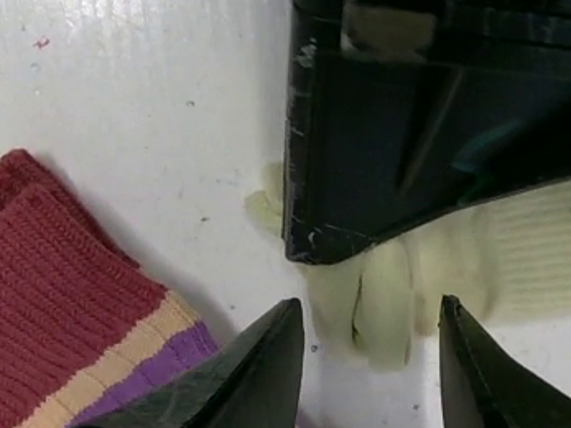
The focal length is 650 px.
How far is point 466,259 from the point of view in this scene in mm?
166

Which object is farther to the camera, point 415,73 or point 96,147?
point 96,147

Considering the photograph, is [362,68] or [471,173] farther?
[471,173]

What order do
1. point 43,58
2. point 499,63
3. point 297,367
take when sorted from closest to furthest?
point 499,63 → point 297,367 → point 43,58

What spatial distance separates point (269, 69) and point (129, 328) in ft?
0.234

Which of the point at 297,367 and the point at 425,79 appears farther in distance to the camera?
the point at 297,367

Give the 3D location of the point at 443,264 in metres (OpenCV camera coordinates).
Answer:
(0.042, 0.013, 0.168)

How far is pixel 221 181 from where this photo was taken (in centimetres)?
17.0

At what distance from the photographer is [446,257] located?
0.549ft

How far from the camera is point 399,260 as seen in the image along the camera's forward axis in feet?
0.543

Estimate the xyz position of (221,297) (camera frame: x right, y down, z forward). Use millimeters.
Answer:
(-17, 22, 176)

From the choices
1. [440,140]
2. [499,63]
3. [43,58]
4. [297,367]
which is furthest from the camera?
[43,58]

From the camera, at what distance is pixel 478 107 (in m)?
0.111

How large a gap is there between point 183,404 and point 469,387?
4.0 cm

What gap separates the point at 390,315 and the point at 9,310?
0.091 m

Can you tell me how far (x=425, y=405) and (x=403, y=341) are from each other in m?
0.024

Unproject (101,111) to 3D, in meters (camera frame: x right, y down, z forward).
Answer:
(-0.044, -0.025, 0.167)

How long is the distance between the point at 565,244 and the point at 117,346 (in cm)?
11.7

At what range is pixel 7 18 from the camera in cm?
16.4

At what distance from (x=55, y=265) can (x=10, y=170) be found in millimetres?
24

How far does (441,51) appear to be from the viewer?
0.087 meters

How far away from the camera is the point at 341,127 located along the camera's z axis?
0.115 metres

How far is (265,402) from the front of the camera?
0.366 feet
